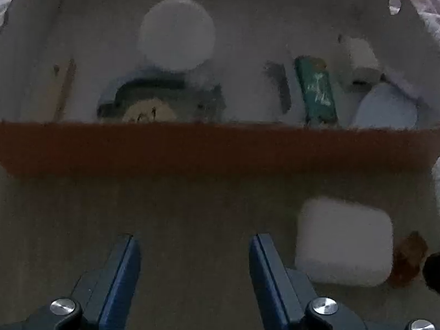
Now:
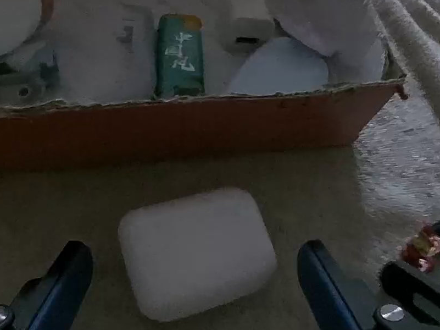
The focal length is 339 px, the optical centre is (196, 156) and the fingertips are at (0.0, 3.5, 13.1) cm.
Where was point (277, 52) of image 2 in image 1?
[383, 94]
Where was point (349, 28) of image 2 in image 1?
[429, 78]
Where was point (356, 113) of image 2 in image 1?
out of view
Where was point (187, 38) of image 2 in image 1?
[320, 78]
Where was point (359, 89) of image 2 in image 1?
out of view
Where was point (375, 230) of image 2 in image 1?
out of view
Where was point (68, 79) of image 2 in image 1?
[229, 100]
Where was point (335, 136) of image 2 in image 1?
[423, 161]
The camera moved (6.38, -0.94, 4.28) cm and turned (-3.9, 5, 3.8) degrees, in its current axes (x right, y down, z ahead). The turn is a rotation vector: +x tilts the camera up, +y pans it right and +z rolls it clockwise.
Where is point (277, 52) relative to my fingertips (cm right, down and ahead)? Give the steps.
Same point in image 1: (383, 94)
Lens distortion: too large to triangulate
Estimated depth ≈ 17.0 cm
Right of the camera ≈ 4.2 cm
Down from the camera ≈ -5.5 cm
Offset = (right, down, depth) - fingertips = (4.2, -5.5, 17.0) - (0.0, 3.5, 13.1) = (4.2, -9.0, 3.9) cm
Between the fingers? no
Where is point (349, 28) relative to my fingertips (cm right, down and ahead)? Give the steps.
Same point in image 1: (429, 78)
Lens distortion: too large to triangulate
Estimated depth ≈ 16.0 cm
Right of the camera ≈ 8.2 cm
Down from the camera ≈ -6.8 cm
Offset = (right, down, depth) - fingertips = (8.2, -6.8, 16.0) - (0.0, 3.5, 13.1) = (8.2, -10.3, 2.9) cm
Between the fingers? no
